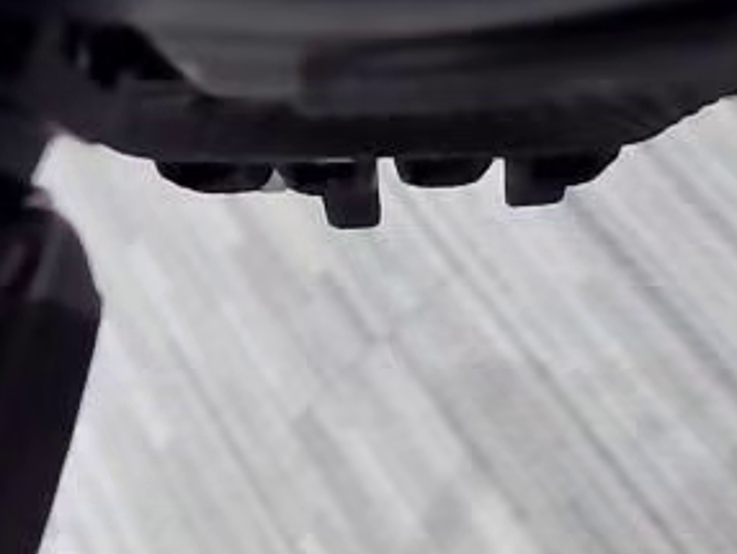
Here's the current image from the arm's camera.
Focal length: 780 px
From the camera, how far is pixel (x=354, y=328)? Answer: 79cm
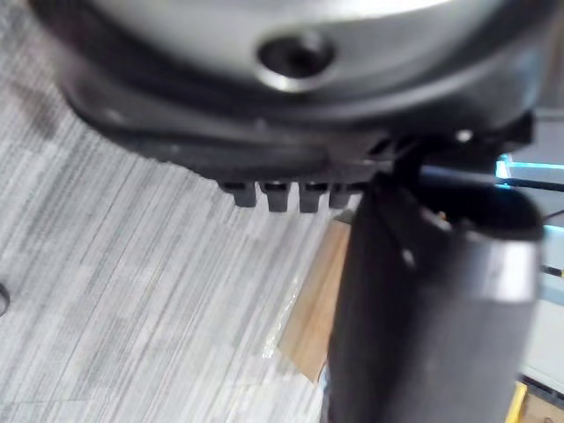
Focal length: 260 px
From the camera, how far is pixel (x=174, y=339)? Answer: 81cm
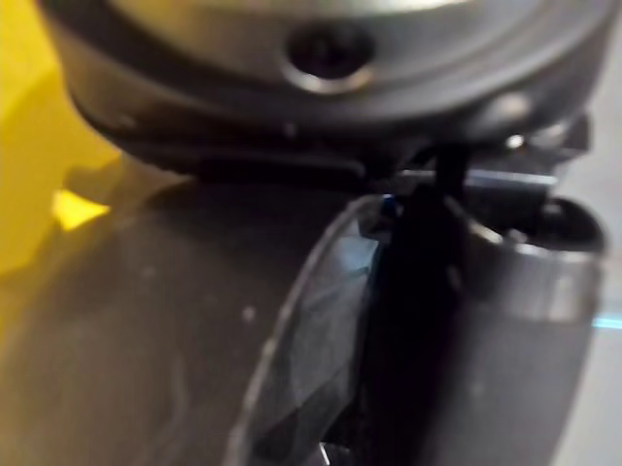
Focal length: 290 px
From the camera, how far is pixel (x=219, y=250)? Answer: 7cm
